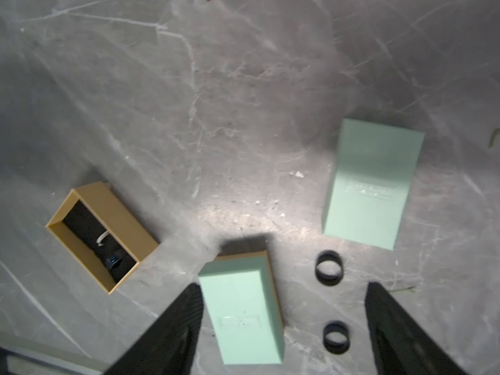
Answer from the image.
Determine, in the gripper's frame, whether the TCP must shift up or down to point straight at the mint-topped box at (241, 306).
down

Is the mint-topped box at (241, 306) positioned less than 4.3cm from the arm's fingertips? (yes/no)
no

